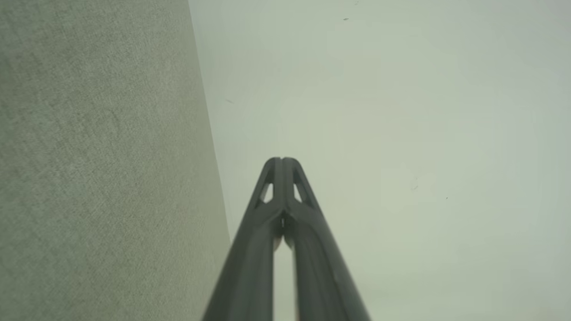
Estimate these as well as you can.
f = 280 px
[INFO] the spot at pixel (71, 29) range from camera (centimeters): 14.8
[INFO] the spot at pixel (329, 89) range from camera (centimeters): 62.4
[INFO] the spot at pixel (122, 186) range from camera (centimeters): 20.3
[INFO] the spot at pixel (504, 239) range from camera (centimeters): 85.6
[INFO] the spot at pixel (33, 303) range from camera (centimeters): 13.4
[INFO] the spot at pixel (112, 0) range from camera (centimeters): 18.5
